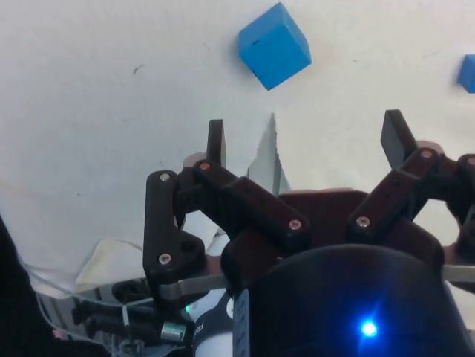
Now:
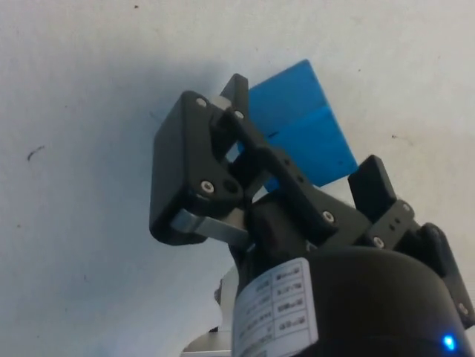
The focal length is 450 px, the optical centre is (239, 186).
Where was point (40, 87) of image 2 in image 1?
[144, 26]
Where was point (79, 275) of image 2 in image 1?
[158, 159]
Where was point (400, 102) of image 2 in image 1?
[355, 36]
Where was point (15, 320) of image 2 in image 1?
[115, 193]
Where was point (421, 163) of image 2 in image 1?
[376, 81]
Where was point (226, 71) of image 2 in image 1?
[247, 15]
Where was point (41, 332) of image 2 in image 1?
[130, 205]
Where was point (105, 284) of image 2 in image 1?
[173, 168]
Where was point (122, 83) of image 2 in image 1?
[188, 24]
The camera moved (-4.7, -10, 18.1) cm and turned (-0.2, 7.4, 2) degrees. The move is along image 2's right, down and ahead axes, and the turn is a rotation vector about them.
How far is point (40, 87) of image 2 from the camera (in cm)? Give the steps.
Same point in image 1: (144, 26)
Lens distortion: small
Corrected for the turn = (144, 26) rotated by (0.2, -7.4, -2) degrees = (75, 23)
Shift in y = 23 - 87 = -64 px
Pixels from centre = 23 - 186 = -163 px
Depth = (focal length · move down - pixels from centre · move ahead) / shift = (450 · (-10) - (-163) · 18.1) / (-64) = (-4500 - (-2950.3)) / (-64) = -1549.7 / (-64) = 24.2 cm
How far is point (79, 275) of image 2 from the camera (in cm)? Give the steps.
Same point in image 1: (158, 159)
Lens distortion: small
Corrected for the turn = (158, 159) rotated by (0.2, -7.4, -2) degrees = (95, 160)
Shift in y = 160 - 275 = -115 px
Pixels from centre = 160 - 186 = -26 px
Depth = (focal length · move down - pixels from centre · move ahead) / shift = (450 · (-10) - (-26) · 18.1) / (-115) = (-4500 - (-470.6)) / (-115) = -4029.4 / (-115) = 35.0 cm
